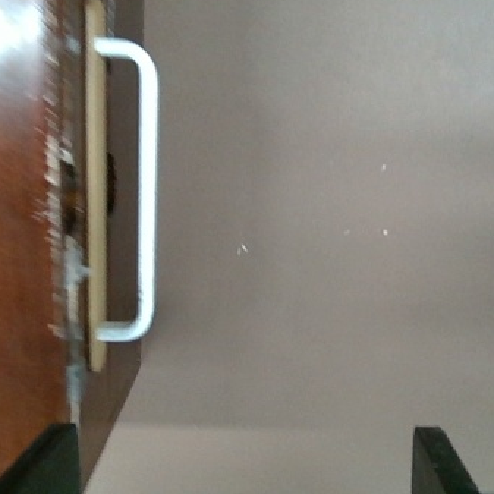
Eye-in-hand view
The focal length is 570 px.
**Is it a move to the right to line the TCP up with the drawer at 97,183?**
Nope

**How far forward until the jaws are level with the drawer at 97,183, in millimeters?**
146

